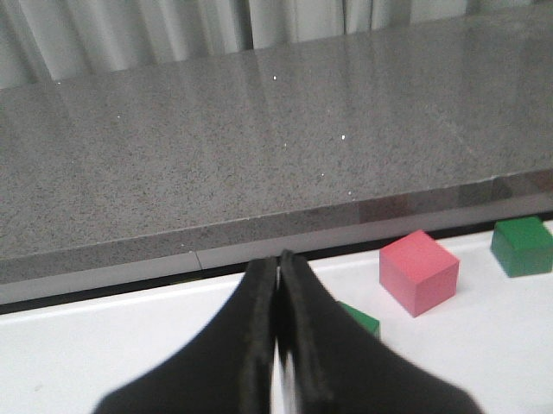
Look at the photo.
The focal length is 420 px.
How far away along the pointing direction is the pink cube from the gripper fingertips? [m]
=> Roughly 0.293 meters
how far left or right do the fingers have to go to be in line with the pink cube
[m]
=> 0.155 meters right
